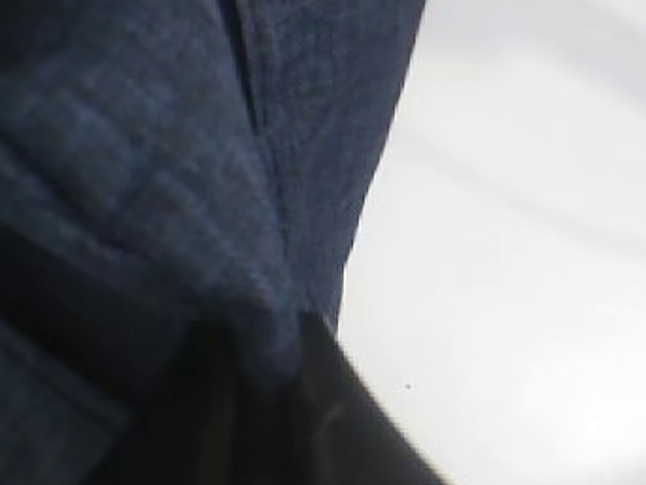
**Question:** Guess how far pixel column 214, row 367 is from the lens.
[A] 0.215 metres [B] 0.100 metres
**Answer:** [B]

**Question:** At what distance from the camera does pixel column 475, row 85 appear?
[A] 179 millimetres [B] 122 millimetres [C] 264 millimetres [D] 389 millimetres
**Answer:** [D]

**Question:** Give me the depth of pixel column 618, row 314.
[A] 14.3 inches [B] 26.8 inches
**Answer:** [A]

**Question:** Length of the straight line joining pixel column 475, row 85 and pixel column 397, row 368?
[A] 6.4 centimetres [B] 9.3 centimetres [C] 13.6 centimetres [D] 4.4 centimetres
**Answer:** [C]

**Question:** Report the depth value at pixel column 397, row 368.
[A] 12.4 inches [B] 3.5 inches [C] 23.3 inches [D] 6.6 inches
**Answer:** [A]

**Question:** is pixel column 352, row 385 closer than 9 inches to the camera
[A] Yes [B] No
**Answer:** [A]

